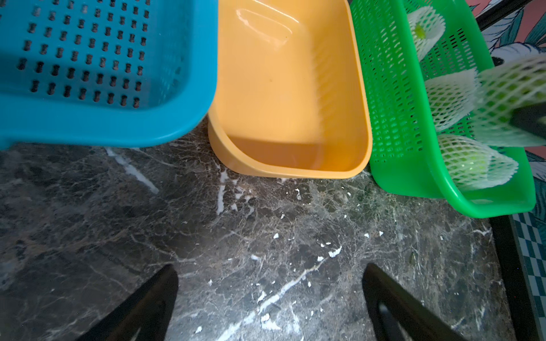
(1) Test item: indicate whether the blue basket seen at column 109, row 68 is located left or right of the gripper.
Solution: Left.
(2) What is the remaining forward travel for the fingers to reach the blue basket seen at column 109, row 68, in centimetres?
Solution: 11.8 cm.
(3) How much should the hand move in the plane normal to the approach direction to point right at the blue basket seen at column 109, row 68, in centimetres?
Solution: Left 13.5 cm, up 8.4 cm.
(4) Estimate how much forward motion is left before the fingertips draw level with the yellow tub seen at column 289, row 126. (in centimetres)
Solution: 16.4 cm.
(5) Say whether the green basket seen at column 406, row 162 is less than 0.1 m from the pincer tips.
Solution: No.
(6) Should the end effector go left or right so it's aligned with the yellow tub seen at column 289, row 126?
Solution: Right.
